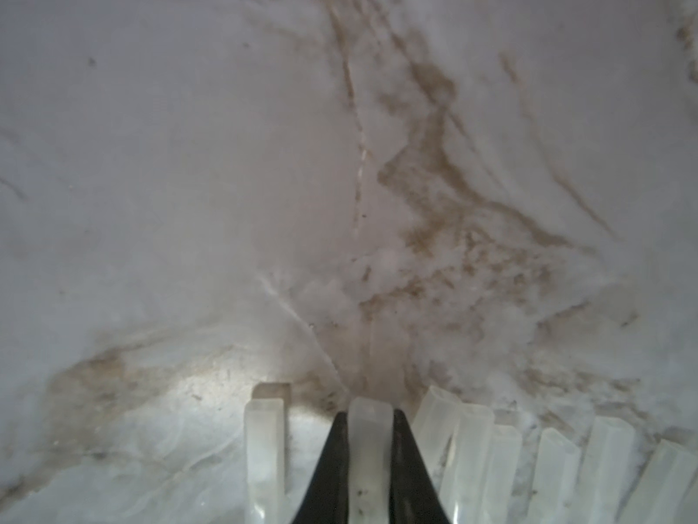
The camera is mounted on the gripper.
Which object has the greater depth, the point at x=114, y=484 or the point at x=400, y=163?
The point at x=114, y=484

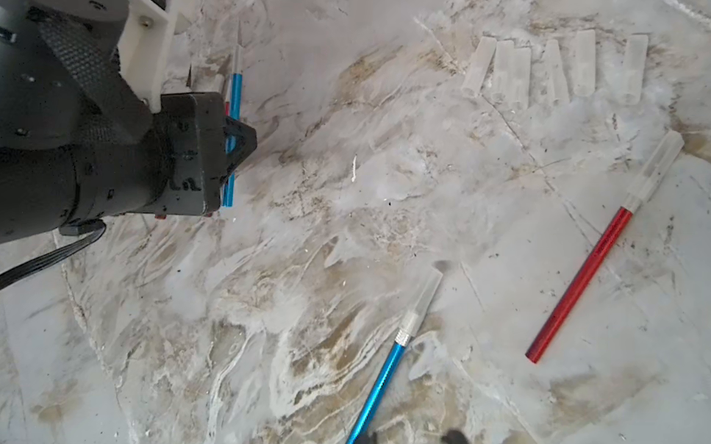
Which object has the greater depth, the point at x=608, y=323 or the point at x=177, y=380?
The point at x=177, y=380

